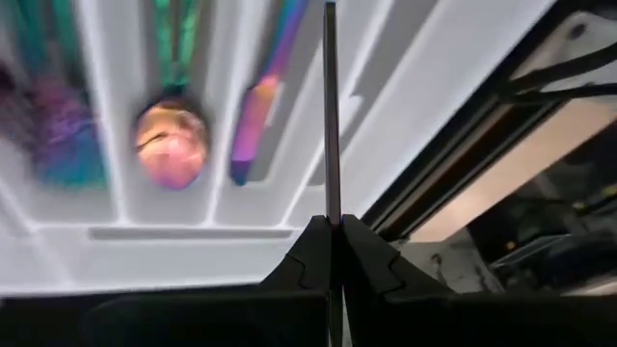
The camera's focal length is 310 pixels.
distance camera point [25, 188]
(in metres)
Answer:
About 0.204 metres
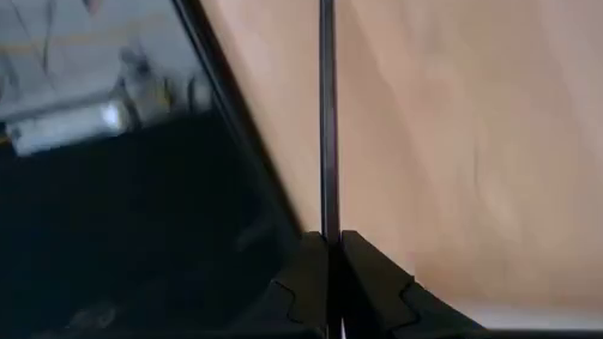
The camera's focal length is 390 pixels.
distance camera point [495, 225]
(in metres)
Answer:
About 0.232 metres
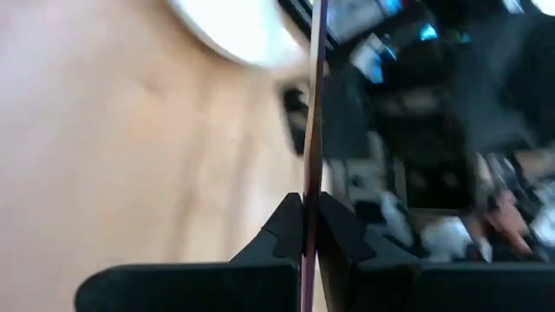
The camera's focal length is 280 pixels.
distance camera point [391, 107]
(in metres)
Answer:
About 0.166 metres
